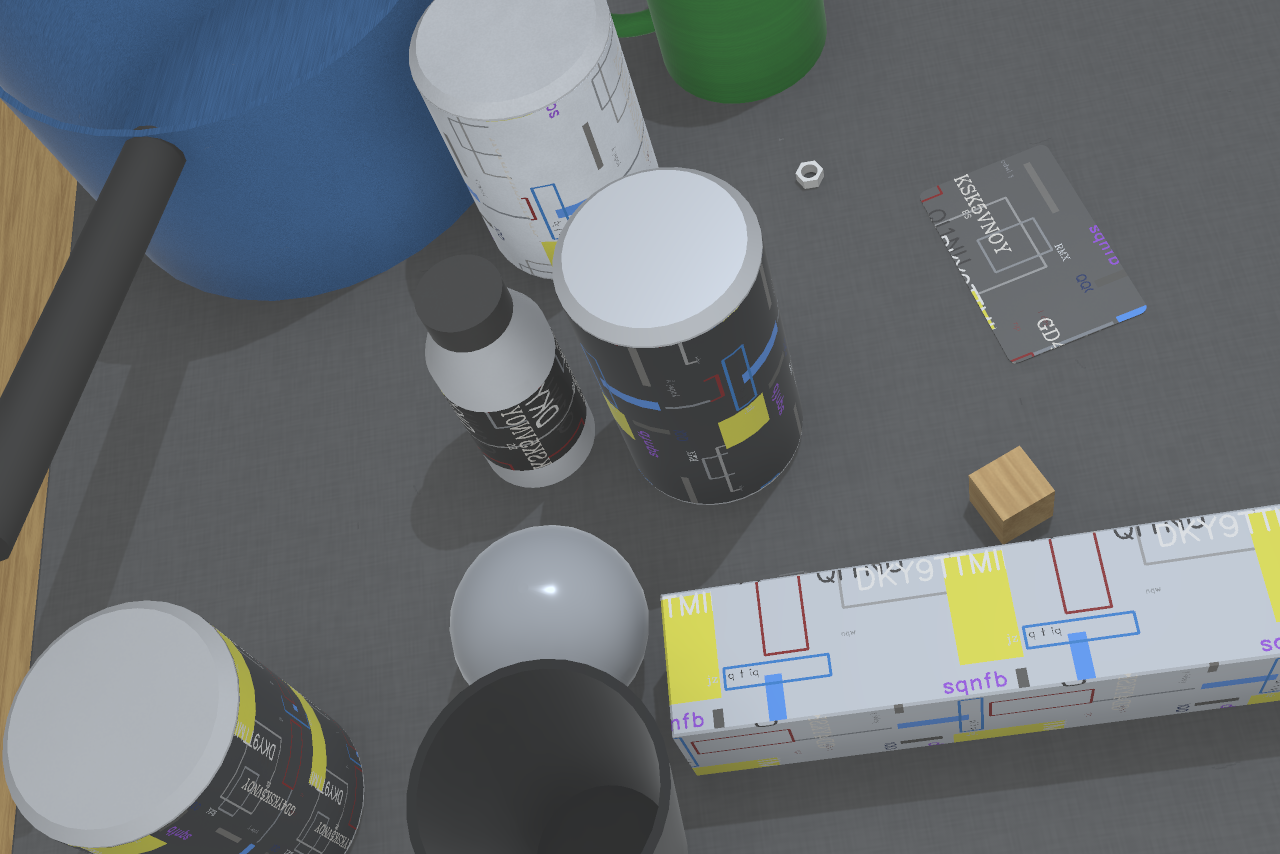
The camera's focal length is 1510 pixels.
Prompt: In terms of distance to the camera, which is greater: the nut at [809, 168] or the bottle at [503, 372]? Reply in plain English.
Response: The more distant is the nut.

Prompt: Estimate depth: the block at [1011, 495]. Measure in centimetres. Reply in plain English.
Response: I'd estimate 51.0 cm.

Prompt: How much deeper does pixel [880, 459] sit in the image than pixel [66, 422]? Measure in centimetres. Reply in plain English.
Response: About 7.3 cm.

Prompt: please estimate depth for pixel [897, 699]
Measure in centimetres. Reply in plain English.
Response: Depth: 45.9 cm.

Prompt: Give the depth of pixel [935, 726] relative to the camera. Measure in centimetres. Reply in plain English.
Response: About 47.9 cm from the camera.

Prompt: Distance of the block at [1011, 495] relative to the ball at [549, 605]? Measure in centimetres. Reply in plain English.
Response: I'd say 16.1 cm.

